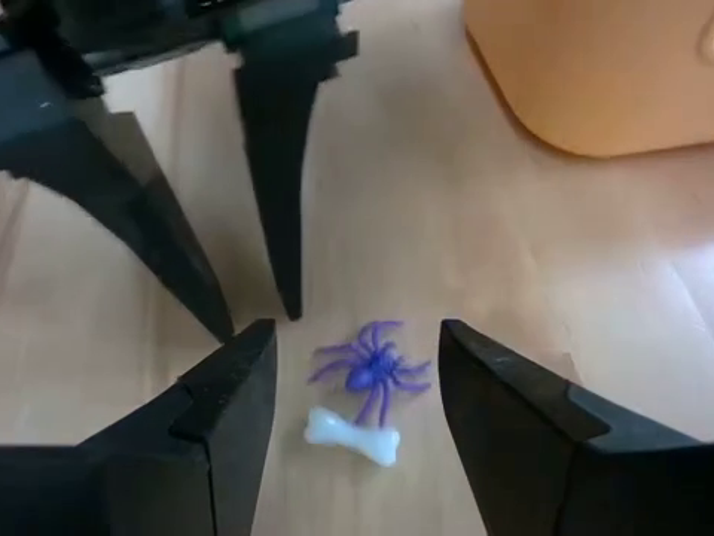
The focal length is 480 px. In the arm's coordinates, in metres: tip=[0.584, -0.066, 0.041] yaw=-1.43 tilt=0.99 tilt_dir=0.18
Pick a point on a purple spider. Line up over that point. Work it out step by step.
Purple spider: pixel (378, 369)
Spot straight below the gripper: (363, 397)
Offset right in the image ≈ 0.005 m
Offset up in the image ≈ 0.007 m
Image right, in the arm's axes = (cos(yaw), sin(yaw)) = (cos(-1.43), sin(-1.43)) = (0.140, -0.990)
Image up, in the arm's axes = (-sin(yaw), cos(yaw)) = (0.990, 0.140)
Move = offset right × image right + offset up × image up = 0.005 × (0.140, -0.990) + 0.007 × (0.990, 0.140) = (0.008, -0.004) m
Goal = tip + move = (0.584, -0.066) + (0.008, -0.004) = (0.592, -0.070) m
Distance to move = √(0.008² + (-0.004)²) = 0.009 m
Lined up already (within 0.02 m)? 0.009 < 0.02, so yes
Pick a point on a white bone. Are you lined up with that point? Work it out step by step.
White bone: pixel (329, 431)
Spot straight below the gripper: (363, 397)
Offset right in the image ≈ -0.009 m
Offset up in the image ≈ -0.010 m
Image right, in the arm's axes = (cos(yaw), sin(yaw)) = (cos(-1.43), sin(-1.43)) = (0.140, -0.990)
Image up, in the arm's axes = (-sin(yaw), cos(yaw)) = (0.990, 0.140)
Move = offset right × image right + offset up × image up = -0.009 × (0.140, -0.990) + (-0.010) × (0.990, 0.140) = (-0.011, 0.008) m
Goal = tip + move = (0.584, -0.066) + (-0.011, 0.008) = (0.573, -0.058) m
Distance to move = √((-0.011)² + 0.008²) = 0.014 m
Lined up (within 0.02 m)? 0.014 < 0.02, so yes
